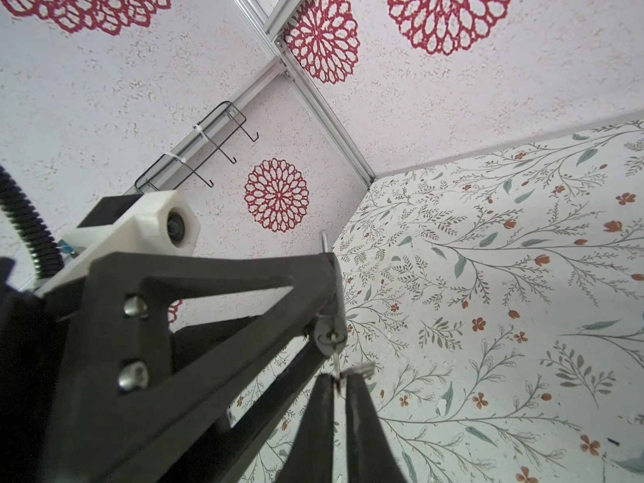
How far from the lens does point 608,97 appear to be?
370 mm

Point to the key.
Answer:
(335,363)

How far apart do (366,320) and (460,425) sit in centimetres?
19.6

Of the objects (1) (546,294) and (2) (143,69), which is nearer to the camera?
(1) (546,294)

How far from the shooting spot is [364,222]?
0.647 m

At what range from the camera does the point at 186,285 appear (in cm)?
9.9

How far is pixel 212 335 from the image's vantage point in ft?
0.438

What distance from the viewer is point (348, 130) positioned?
0.737 m

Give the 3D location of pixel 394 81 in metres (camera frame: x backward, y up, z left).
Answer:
(-0.554, 0.318, -0.155)

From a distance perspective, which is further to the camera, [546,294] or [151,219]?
[546,294]

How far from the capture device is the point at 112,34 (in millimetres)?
500

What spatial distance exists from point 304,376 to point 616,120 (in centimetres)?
52.8

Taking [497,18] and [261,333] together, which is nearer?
[261,333]

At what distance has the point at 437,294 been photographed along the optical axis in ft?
1.250

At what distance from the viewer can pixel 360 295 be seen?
49.5 cm

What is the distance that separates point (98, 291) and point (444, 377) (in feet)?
1.086

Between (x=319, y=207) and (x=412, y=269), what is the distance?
14.47 inches

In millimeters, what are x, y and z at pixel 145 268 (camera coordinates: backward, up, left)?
(-95, -8, 59)
